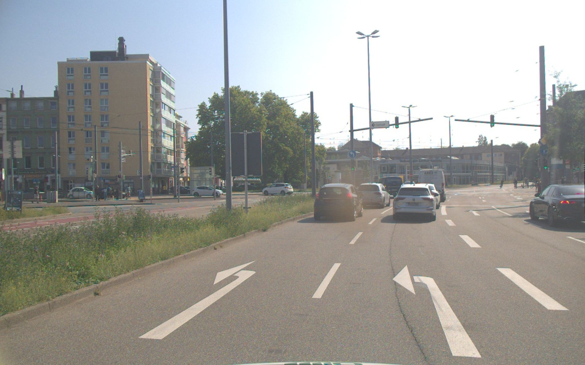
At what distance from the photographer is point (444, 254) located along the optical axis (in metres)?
10.7

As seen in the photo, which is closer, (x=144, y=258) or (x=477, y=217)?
(x=144, y=258)

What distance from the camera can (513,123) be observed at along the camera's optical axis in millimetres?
36020

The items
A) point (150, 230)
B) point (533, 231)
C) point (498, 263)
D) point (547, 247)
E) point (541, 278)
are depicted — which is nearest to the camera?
point (541, 278)

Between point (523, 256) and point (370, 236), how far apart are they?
447 cm

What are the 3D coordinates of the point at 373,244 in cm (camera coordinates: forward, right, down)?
(1214, 188, 153)

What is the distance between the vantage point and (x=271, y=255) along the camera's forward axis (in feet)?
34.1

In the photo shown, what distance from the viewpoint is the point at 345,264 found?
30.6 ft

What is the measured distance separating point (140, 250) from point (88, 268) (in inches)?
42.7

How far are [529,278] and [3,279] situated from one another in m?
7.68

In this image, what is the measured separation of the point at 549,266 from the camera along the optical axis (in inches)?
359

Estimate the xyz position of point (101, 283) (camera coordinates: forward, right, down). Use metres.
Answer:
(6.93, -2.77, 1.40)

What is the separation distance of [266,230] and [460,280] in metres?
8.60

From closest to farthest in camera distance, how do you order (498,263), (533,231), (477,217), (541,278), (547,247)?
(541,278)
(498,263)
(547,247)
(533,231)
(477,217)

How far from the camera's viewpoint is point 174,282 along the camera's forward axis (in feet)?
24.8

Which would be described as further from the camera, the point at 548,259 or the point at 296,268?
the point at 548,259

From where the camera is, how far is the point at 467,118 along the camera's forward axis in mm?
36478

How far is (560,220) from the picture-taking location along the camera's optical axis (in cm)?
1727

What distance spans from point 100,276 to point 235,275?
2.10m

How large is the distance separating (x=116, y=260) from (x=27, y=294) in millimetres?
2069

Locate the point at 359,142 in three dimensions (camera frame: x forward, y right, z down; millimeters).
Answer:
(37547, 4714, -2671)

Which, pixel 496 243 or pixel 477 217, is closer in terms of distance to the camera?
pixel 496 243

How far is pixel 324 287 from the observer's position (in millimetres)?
7275
